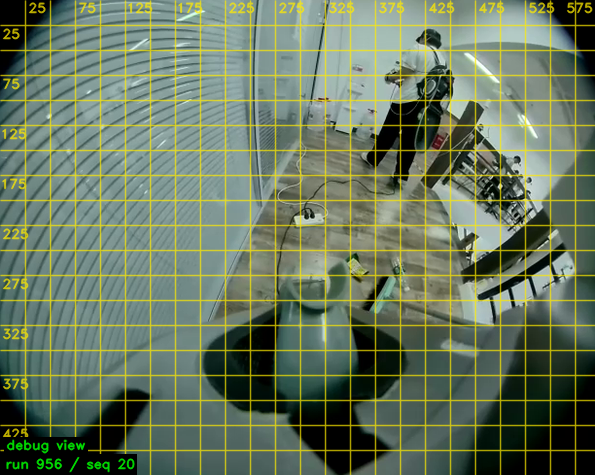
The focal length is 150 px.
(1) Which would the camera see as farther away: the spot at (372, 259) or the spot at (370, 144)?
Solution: The spot at (370, 144) is further away.
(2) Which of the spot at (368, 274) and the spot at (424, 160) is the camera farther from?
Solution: The spot at (424, 160) lies farther out.
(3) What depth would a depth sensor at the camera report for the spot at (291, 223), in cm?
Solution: 105.0 centimetres or so.
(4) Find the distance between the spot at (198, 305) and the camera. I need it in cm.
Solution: Somewhere near 56.3 centimetres.
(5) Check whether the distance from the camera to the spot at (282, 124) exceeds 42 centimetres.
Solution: Yes.
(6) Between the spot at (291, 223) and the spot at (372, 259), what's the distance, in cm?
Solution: 63.1 centimetres
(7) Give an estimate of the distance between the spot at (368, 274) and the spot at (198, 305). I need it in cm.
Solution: Approximately 96.2 centimetres.
